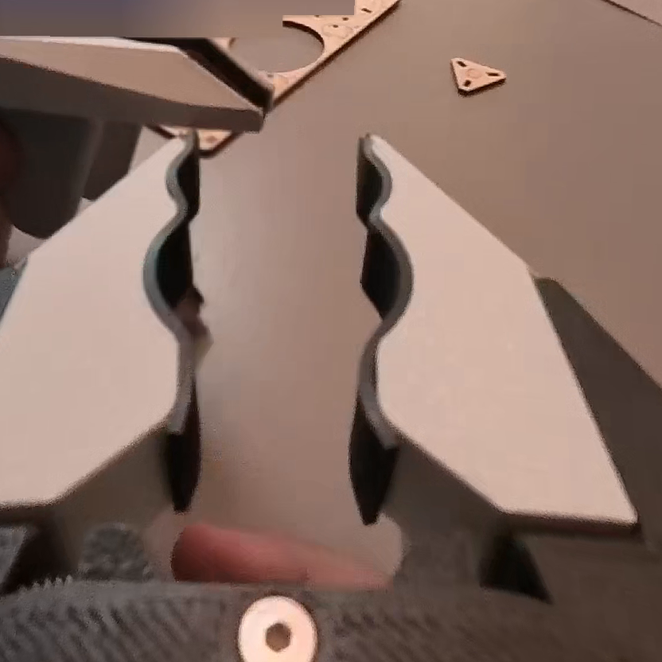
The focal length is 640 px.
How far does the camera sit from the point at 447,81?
1.061 ft

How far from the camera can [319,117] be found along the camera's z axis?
0.990 ft

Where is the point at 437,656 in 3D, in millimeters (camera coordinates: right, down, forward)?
(8, 23, 56)

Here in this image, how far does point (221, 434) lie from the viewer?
21.4 centimetres

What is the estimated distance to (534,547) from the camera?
0.07 m

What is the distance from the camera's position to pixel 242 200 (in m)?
0.27

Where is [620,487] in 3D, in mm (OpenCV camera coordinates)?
(29, 14, 72)

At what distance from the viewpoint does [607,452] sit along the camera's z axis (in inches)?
2.97

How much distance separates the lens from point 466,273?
0.10m

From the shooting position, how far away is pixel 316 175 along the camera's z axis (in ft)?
0.92

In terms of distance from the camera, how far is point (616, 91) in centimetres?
32.6
